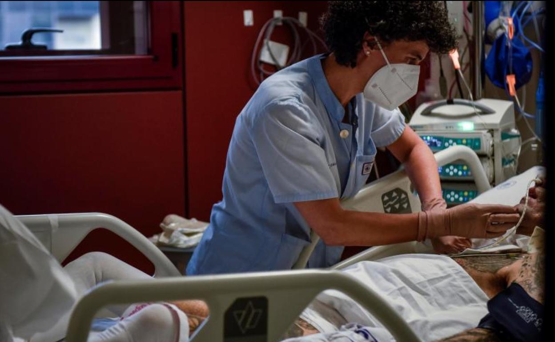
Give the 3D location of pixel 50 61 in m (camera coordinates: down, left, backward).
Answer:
(-0.51, 1.05, -3.54)

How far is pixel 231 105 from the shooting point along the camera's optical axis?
3.89 metres

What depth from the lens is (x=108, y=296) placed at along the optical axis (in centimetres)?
122

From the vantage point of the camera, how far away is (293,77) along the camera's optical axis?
2.05 m

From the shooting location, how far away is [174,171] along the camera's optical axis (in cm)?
382

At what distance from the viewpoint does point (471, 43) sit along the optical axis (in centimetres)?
357

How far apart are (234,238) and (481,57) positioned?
6.14 feet

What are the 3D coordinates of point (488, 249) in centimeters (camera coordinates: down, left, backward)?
(23, -61, -219)

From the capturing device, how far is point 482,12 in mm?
3410

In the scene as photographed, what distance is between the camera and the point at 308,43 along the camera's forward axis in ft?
13.2

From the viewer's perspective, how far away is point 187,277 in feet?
4.13

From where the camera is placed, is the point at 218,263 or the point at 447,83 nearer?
the point at 218,263

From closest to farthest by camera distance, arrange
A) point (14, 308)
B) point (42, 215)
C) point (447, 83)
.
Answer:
point (14, 308)
point (42, 215)
point (447, 83)

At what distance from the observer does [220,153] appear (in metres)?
3.90

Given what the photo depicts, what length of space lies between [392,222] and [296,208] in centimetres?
25

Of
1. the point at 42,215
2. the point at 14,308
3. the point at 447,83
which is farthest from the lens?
the point at 447,83

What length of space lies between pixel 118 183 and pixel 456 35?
6.86 feet

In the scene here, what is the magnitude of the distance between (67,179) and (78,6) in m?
0.92

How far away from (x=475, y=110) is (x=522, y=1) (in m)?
0.83

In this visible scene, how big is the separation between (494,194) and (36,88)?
2161mm

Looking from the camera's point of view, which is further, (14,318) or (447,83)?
(447,83)

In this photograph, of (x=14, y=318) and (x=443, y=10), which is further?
(x=443, y=10)

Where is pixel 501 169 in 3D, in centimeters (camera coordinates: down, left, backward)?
(-1, -88, -298)
